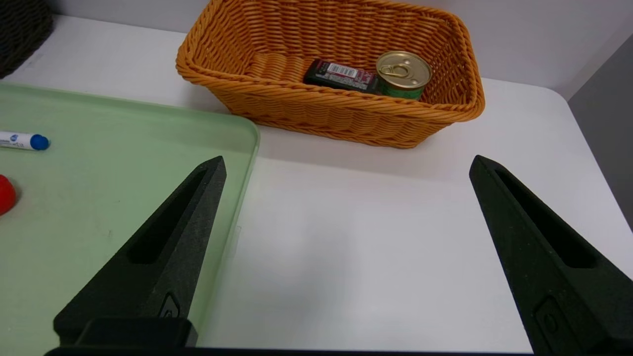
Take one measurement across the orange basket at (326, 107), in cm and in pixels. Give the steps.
Physical size ≈ 29.3 cm
Opposite edges: (184, 41), (483, 89)
Size in the image = √((483 − 184)² + (89 − 41)²) = 303 px
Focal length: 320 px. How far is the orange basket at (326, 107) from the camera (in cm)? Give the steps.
Depth = focal length × physical size ÷ size in the image = 320 × 29.3 ÷ 303 = 30.9 cm
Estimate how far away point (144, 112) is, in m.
0.364
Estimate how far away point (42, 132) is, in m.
0.337
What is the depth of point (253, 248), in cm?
28.7
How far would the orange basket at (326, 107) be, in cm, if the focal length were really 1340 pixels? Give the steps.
Depth = focal length × physical size ÷ size in the image = 1340 × 29.3 ÷ 303 = 129.6 cm
